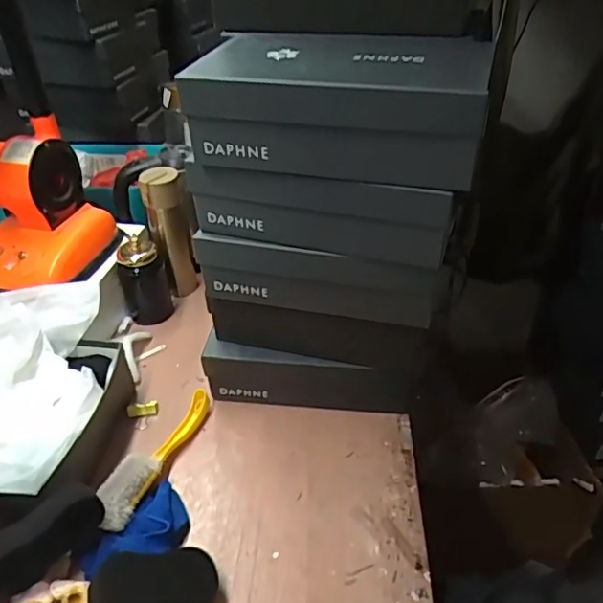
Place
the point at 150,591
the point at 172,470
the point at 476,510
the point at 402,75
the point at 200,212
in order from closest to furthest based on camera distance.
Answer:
the point at 402,75 → the point at 150,591 → the point at 200,212 → the point at 172,470 → the point at 476,510

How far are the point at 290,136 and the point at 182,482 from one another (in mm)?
463

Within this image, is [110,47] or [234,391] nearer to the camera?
[234,391]

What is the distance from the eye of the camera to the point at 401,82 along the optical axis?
19.54 inches

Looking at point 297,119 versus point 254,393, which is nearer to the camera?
point 297,119

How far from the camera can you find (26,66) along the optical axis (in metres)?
0.81

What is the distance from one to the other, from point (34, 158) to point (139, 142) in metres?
0.42

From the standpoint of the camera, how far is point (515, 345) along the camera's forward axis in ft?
3.93

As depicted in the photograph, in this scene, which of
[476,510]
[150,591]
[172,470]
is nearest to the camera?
[150,591]

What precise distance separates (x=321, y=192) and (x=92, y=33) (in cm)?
77.5

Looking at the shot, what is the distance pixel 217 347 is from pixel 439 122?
445 mm

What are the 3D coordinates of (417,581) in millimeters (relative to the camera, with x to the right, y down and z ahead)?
(129, 310, 617)

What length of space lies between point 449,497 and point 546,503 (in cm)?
17.7

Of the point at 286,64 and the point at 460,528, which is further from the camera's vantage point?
the point at 460,528

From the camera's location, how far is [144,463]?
0.70 metres

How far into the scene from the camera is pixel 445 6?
1.939 ft

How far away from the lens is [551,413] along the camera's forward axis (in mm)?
1103

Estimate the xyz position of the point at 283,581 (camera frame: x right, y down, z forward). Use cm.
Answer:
(-2.0, 31.6, 62.8)

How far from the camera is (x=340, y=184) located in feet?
1.86

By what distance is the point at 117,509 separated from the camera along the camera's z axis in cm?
65.5

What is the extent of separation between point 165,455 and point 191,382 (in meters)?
0.14

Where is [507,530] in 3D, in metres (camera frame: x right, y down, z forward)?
(0.406, 0.452, 1.096)

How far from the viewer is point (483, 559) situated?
114.6 cm
